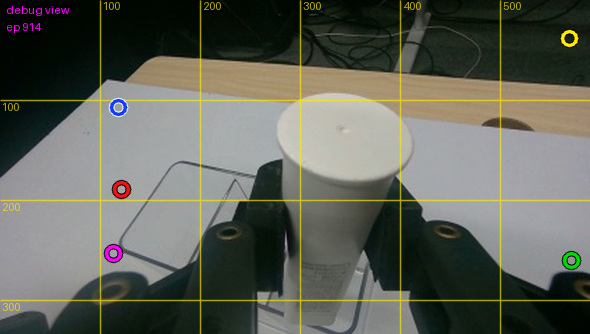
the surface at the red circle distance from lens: 33.1 cm
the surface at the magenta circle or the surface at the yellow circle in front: the surface at the magenta circle
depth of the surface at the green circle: 20.7 cm
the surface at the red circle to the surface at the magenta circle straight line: 7.8 cm
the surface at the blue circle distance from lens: 42.9 cm
